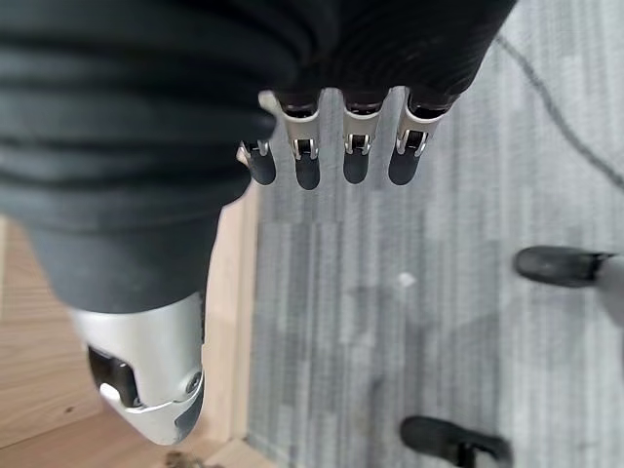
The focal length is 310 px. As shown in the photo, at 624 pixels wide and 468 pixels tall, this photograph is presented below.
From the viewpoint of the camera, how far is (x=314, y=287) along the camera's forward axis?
659 mm

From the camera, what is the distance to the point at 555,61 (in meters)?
0.549

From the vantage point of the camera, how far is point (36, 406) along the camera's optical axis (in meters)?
0.560

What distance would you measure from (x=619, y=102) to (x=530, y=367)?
469mm

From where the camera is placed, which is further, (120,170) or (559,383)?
(559,383)

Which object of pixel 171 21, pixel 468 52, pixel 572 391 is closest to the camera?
pixel 171 21

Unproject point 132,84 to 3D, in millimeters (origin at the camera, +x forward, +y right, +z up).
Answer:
(43, -23, 22)

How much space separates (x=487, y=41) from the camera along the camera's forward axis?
7.7 centimetres

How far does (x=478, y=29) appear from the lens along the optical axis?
0.226ft

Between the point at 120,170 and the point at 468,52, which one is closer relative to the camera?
the point at 120,170

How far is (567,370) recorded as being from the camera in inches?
19.72

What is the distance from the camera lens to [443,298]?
0.574 metres

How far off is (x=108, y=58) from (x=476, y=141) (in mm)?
671

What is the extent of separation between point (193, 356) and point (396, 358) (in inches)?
22.98

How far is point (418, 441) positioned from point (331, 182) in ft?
1.726

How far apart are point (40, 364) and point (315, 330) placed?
1.721ft

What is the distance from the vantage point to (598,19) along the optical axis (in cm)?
53.0

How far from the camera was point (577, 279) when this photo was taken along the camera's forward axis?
488mm

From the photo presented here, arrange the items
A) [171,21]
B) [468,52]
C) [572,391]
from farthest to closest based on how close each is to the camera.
1. [572,391]
2. [468,52]
3. [171,21]

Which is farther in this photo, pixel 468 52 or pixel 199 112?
pixel 468 52

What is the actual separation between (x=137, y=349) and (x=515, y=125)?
0.698m

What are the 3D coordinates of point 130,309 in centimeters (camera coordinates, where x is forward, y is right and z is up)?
(6.0, -3.3, -1.2)

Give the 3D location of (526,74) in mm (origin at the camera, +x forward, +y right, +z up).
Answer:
(563, 418, 312)
